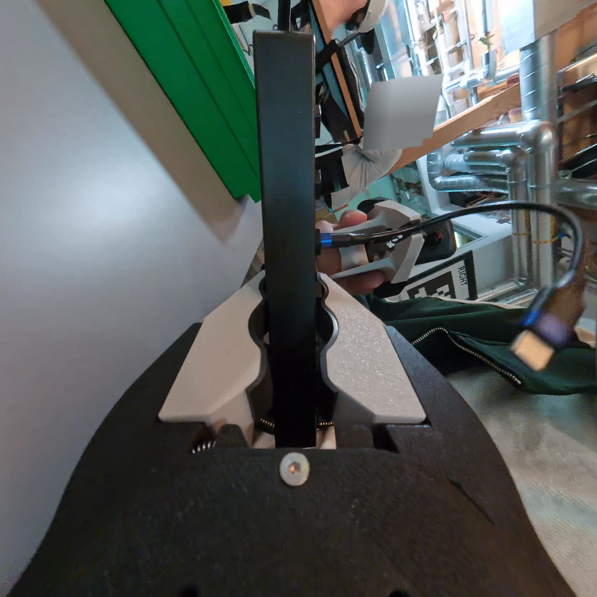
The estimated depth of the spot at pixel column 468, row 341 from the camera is 28.8 cm.
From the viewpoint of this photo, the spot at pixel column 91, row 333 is 11.6 cm away.
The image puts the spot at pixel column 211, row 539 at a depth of 4.1 cm.
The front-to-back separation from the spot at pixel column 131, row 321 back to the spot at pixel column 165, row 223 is 6.6 cm.
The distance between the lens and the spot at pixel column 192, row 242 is 22.9 cm.
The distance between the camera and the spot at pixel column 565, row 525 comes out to 16.0 cm.
